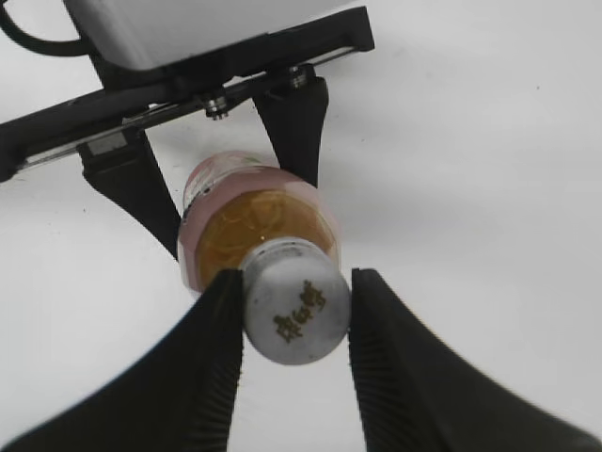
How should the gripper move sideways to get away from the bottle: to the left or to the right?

right

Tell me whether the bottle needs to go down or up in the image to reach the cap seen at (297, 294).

down

